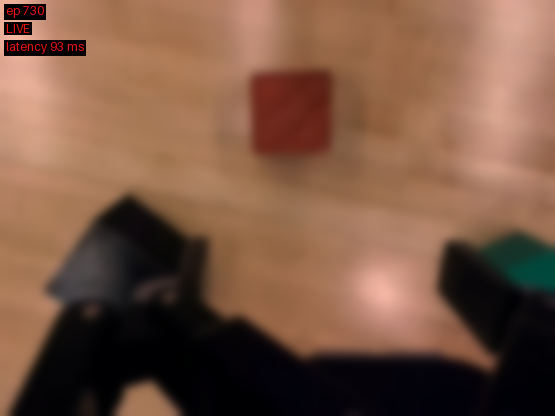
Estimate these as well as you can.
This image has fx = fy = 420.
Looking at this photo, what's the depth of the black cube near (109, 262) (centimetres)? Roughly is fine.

About 27 centimeters.

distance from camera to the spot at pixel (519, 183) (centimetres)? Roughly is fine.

The depth is 33 centimeters.

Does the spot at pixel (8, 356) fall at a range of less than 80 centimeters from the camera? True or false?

true

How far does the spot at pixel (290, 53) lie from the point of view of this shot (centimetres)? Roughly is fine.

30 centimeters from the camera.

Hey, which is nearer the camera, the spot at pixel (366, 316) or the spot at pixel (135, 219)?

The spot at pixel (135, 219) sits closer.

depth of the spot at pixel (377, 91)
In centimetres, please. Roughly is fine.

Looks like 31 centimeters.

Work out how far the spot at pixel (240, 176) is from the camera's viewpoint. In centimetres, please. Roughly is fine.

I'd say 32 centimeters.

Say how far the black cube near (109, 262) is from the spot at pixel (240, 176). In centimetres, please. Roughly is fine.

About 11 centimeters, straight-line.

